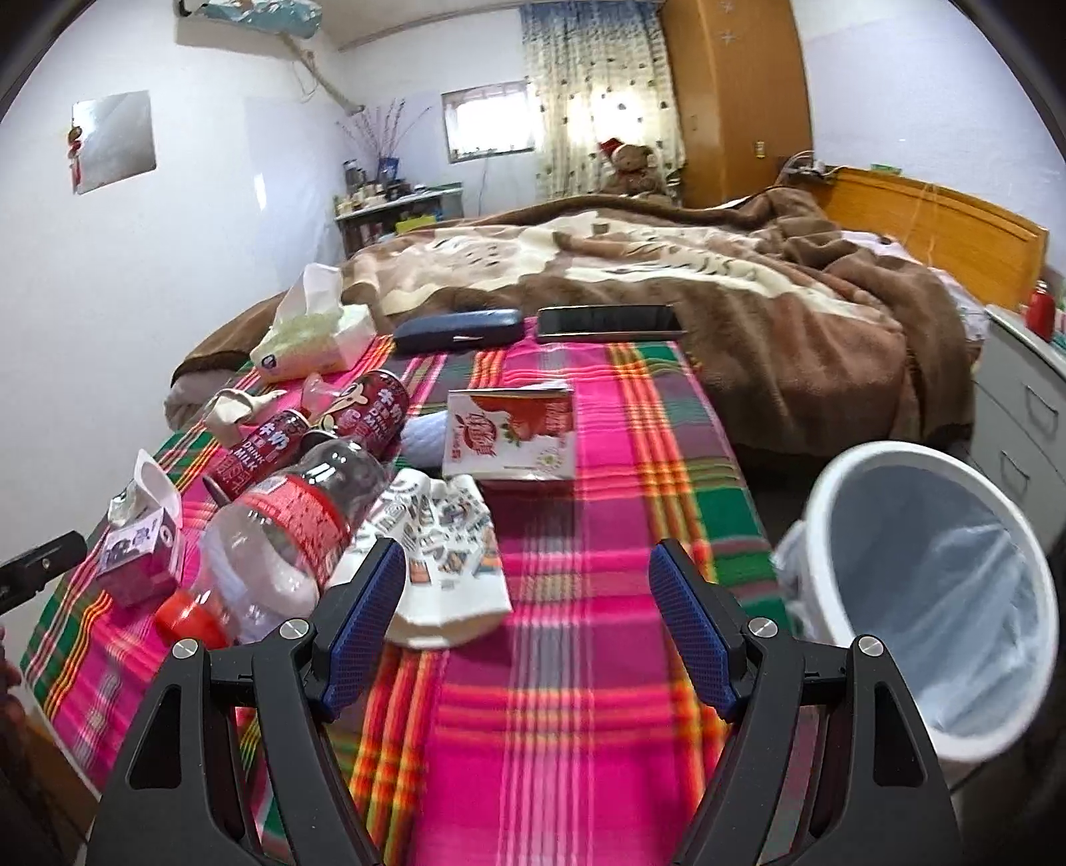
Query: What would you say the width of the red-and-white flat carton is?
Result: Approximately 2.7 inches.
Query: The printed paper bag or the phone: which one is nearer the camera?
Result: Closer: the printed paper bag
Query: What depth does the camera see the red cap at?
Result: It's roughly 3.7 inches from the lens.
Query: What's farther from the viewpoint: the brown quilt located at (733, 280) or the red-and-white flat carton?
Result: I think the brown quilt.
